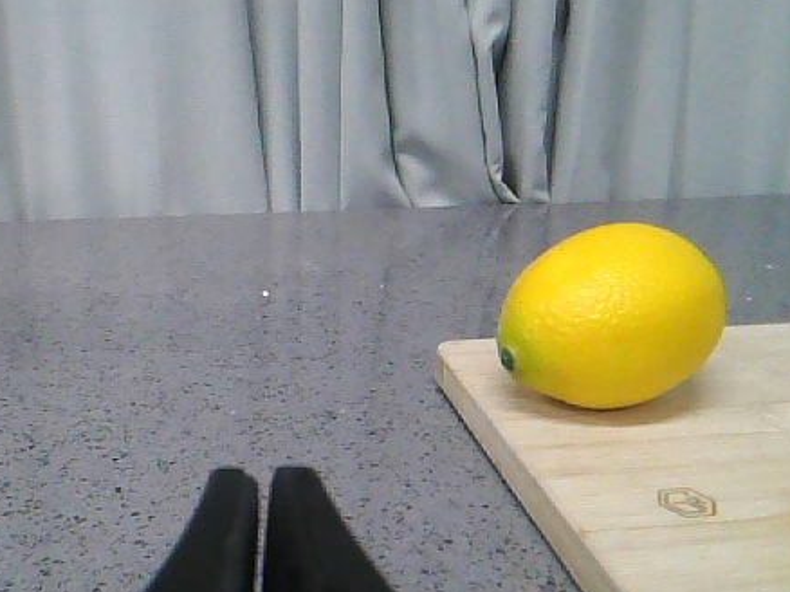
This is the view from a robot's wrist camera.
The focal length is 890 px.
[request] Compared with panning left, does panning the camera right carry more or less chance of the lemon blocking the middle of the view?
[reply] More.
[request] If the robot grabbed at the view's centre and missed the lemon, on which side of the lemon did that attempt land, right or left?
[reply] Left.
